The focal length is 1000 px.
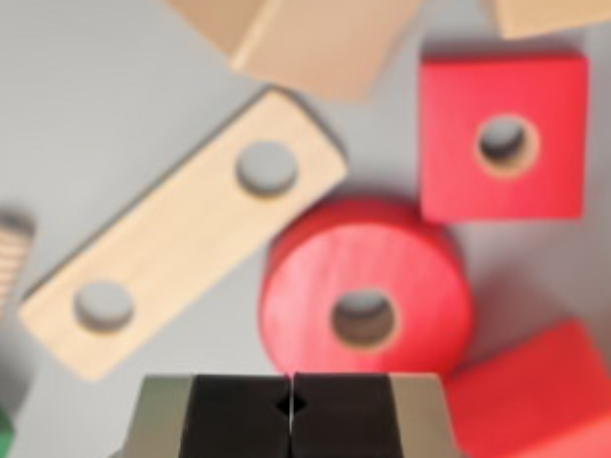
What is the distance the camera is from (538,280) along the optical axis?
0.233 m

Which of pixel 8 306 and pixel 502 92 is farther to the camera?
pixel 8 306

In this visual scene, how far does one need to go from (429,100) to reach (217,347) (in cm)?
7.9

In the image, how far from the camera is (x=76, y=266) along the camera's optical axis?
0.230 m

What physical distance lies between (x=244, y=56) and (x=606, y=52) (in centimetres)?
8.0

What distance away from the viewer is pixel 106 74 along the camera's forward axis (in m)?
0.216

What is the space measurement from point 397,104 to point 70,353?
0.312ft

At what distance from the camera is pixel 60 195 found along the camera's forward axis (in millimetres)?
227

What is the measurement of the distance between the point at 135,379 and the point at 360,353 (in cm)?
5.6

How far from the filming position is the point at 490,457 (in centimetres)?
19.3

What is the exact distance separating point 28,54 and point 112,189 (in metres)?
0.035

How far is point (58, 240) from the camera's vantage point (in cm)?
23.1

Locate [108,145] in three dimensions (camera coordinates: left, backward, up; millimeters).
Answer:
(44, -222, 18)

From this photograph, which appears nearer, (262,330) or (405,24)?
(405,24)

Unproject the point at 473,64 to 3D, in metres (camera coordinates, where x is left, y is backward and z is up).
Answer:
(-0.035, -0.205, 0.034)

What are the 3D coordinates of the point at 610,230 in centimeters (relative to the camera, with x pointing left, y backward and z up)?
(-6.9, -22.8, 0.0)

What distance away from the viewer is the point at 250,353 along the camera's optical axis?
0.794ft

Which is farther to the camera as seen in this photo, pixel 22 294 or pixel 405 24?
pixel 22 294

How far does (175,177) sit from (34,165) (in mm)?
32

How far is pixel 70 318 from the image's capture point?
0.768ft

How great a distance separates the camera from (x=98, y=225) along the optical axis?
0.755 ft
